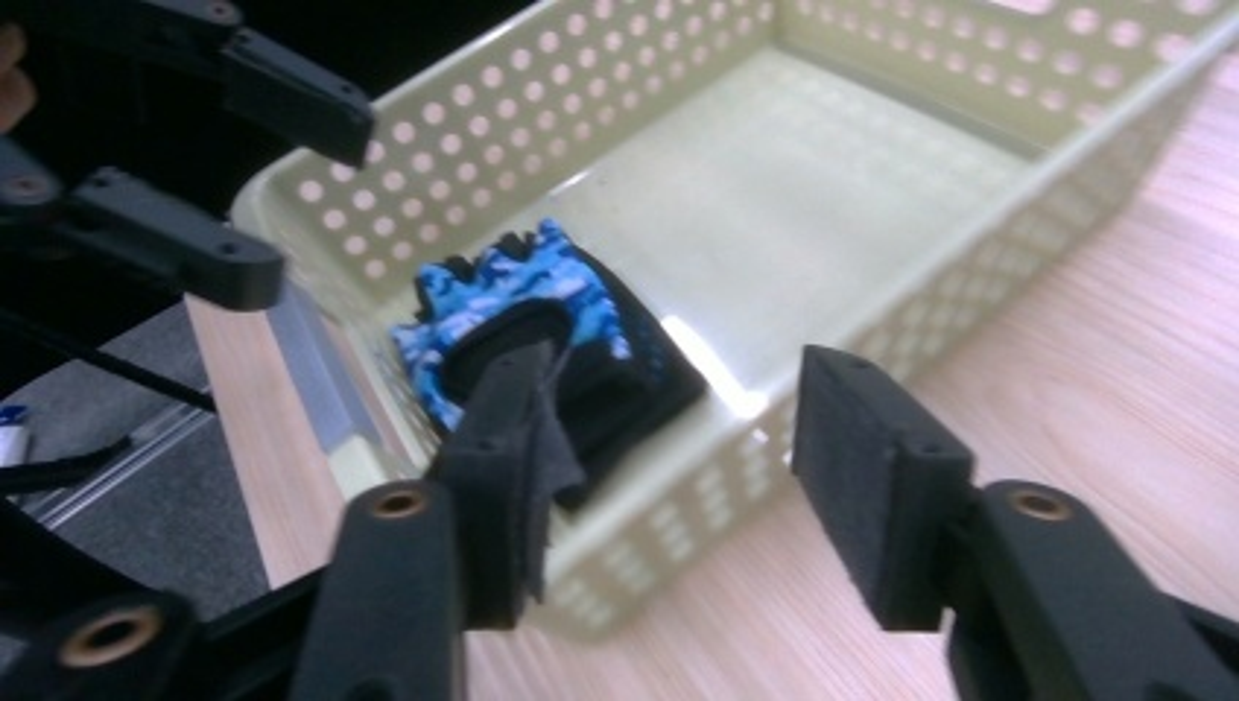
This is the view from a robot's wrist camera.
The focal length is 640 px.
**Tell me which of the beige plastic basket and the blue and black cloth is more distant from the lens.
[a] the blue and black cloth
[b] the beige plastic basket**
b

